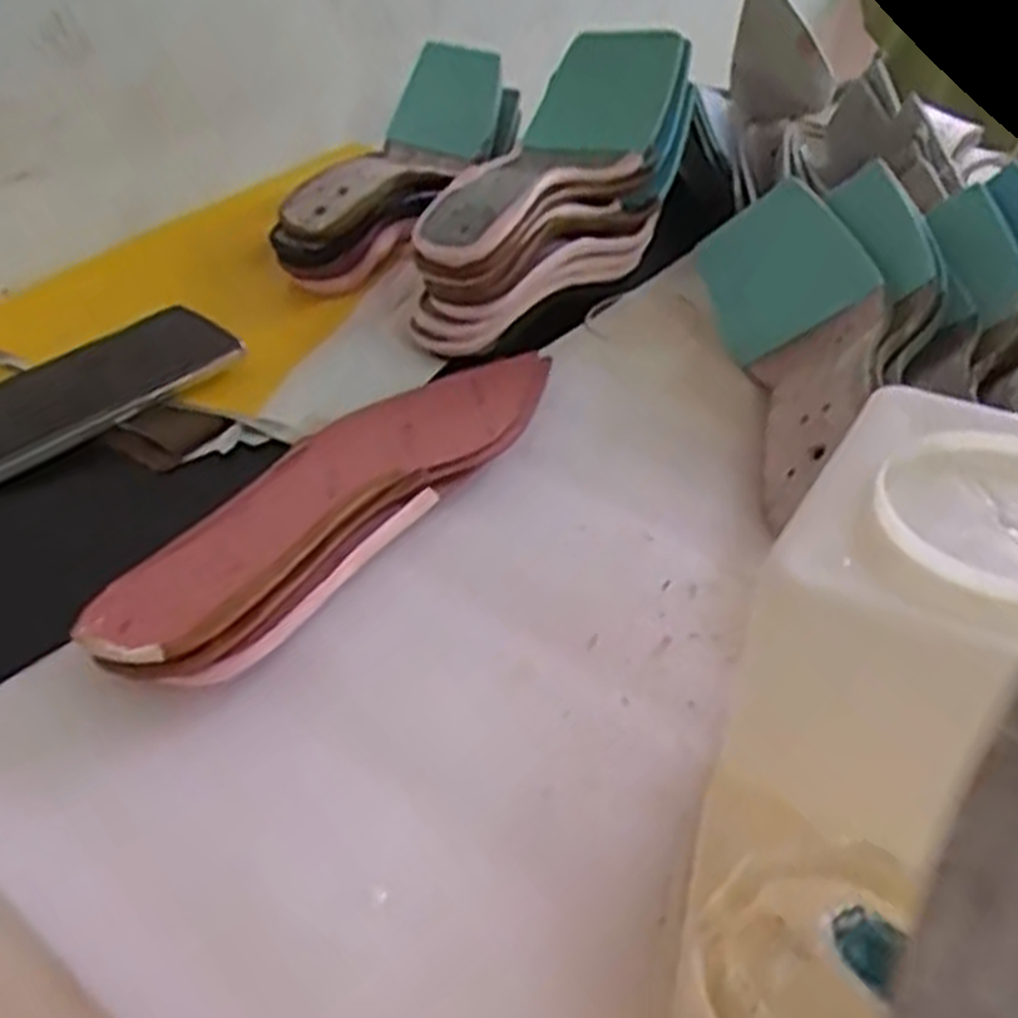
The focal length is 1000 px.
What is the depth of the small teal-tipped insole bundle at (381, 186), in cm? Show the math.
Endpoints: (500, 56), (295, 282)
Actual size ~ 20.0 cm
Size in pixels = sqrt((500 - 295)**2 + (282 - 56)**2) = 305 px
Distance from the camera = focal length * actual size / size in pixels = 1000 * 20.0 / 305 = 65.6 cm
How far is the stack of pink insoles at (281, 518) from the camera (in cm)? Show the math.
Endpoints: (113, 673), (543, 357)
Actual size ~ 23.4 cm
Size in pixels = sqrt((543 - 113)**2 + (673 - 357)**2) = 534 px
Distance from the camera = focal length * actual size / size in pixels = 1000 * 23.4 / 534 = 43.8 cm
